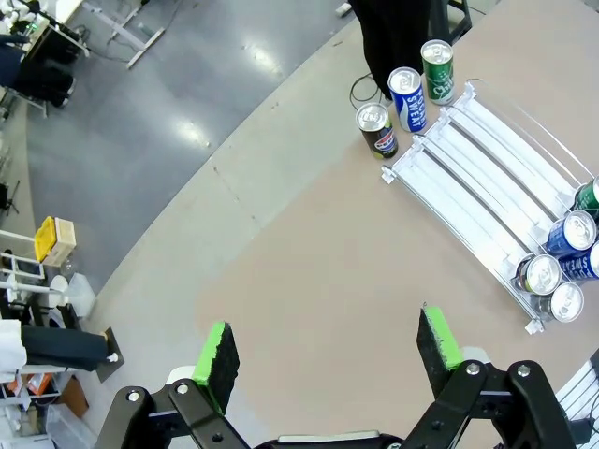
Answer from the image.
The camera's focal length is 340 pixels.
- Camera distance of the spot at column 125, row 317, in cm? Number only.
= 197
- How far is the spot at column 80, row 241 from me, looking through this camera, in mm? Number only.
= 2347
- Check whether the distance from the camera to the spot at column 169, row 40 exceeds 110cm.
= yes
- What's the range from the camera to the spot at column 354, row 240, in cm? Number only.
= 59
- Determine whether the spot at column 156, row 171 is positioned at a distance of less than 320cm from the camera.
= yes
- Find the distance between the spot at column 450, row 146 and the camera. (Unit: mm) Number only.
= 547
